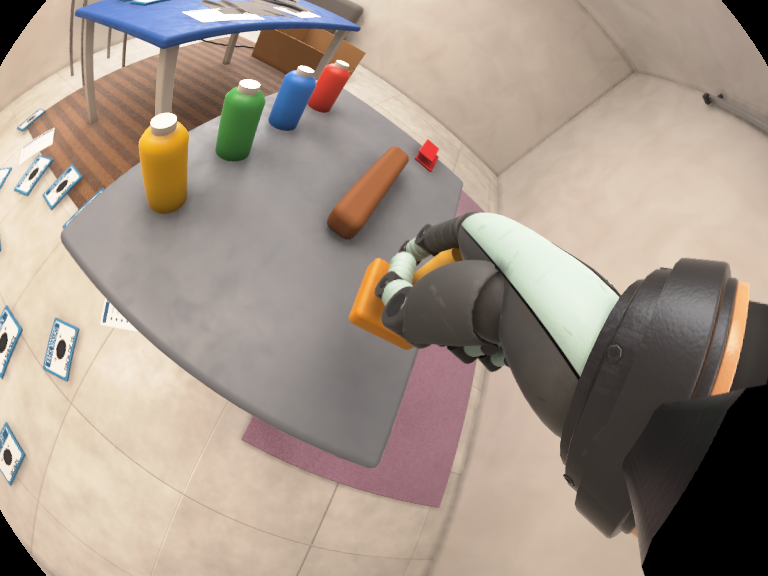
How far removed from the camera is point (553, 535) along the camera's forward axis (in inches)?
21.05

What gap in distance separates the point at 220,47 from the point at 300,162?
102.57 inches

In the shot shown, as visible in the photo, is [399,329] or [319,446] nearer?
[399,329]

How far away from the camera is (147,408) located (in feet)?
1.858

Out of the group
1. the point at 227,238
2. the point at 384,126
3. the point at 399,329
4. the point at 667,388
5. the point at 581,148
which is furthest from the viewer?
the point at 581,148

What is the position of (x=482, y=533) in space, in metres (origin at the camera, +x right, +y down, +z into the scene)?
(0.432, 1.078, 0.763)

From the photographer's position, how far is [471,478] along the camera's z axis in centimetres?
104.4

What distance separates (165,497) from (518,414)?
4.949 feet

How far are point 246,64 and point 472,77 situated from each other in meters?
2.364

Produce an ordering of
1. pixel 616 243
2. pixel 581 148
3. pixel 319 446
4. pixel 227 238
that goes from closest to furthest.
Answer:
pixel 319 446, pixel 227 238, pixel 616 243, pixel 581 148

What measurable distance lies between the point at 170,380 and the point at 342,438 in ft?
2.683

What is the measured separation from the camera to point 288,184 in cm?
30.0

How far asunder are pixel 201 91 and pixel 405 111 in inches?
80.53

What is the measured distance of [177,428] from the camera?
0.603 meters

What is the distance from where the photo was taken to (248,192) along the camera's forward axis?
265mm

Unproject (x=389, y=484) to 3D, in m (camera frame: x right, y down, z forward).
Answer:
(0.023, 0.813, 0.899)

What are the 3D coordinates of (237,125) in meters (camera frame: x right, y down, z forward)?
(-0.159, -0.176, 0.222)

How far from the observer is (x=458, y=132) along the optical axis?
2868 millimetres

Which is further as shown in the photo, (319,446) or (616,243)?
(616,243)

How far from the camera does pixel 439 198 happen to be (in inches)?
18.84

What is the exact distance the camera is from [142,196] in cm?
18.8

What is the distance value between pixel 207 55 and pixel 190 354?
258.7cm

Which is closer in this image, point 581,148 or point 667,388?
point 667,388
